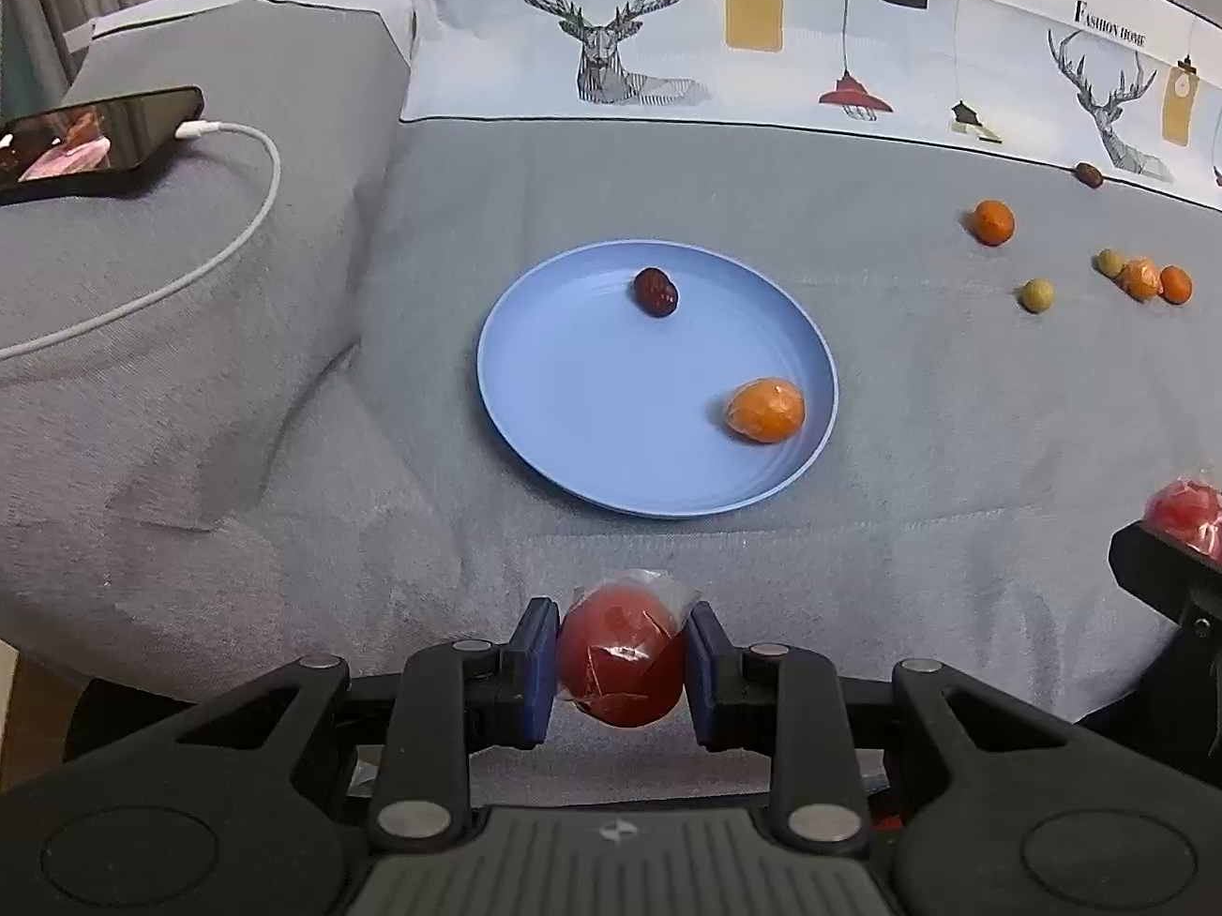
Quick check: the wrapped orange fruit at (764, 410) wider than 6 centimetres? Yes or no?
no
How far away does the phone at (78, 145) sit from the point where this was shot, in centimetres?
24.1
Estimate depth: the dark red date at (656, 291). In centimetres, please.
41.3
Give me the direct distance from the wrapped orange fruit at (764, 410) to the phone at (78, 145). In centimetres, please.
38.5
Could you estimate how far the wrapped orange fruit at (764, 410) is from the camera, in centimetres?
35.8
